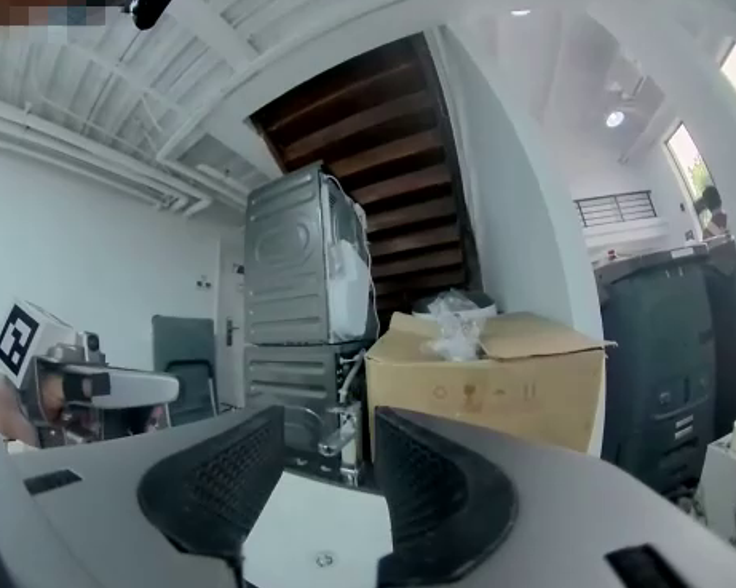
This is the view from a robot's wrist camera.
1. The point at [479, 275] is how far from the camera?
93.8 inches or so.
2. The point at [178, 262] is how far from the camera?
78.9 inches or so.
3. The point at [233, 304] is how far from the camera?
104.1 inches or so.
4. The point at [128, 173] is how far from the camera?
51.2 inches or so.
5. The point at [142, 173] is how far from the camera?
53.2 inches or so.
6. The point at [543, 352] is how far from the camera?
16.9 inches or so.
